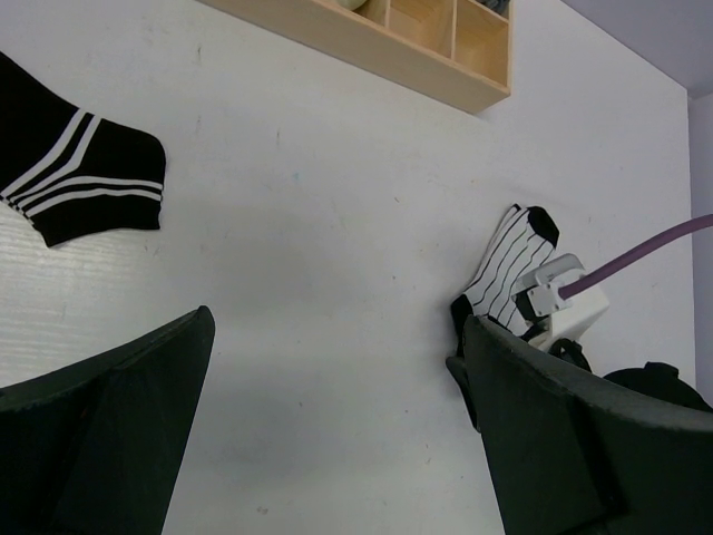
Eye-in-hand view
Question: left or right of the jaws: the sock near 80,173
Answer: Left

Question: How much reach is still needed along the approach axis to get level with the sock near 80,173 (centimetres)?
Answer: 15.2 cm

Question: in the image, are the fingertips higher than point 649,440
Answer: Yes

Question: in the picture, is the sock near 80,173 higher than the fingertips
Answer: Yes

